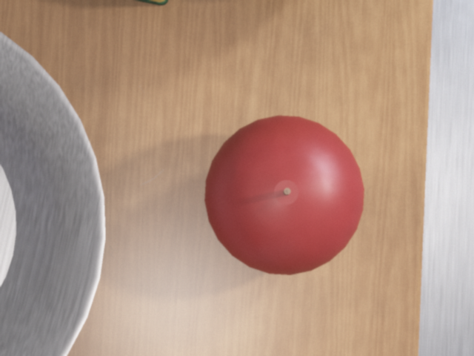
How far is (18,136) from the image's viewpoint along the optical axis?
446 mm

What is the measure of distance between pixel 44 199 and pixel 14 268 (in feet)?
0.111

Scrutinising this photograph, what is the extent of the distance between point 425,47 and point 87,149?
0.523 feet

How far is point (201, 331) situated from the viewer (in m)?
0.450

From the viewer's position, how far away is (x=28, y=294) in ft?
1.452

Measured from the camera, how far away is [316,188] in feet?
1.288

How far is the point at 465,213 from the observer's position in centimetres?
138.5

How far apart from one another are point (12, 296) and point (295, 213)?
139 mm

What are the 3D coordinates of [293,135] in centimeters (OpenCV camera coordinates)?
(2.3, -1.7, 40.0)

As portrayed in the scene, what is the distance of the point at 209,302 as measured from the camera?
451 millimetres

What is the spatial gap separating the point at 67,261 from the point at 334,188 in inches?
4.88

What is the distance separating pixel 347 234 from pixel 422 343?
3.322 feet

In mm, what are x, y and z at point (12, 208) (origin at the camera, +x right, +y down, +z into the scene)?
(-101, 14, 450)

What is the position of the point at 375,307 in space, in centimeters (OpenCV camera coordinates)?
(6.2, 5.8, 44.9)

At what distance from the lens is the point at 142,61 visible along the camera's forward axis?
457mm

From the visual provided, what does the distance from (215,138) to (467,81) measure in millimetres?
1004

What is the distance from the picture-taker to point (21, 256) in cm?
44.7

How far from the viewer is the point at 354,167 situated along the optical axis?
408mm
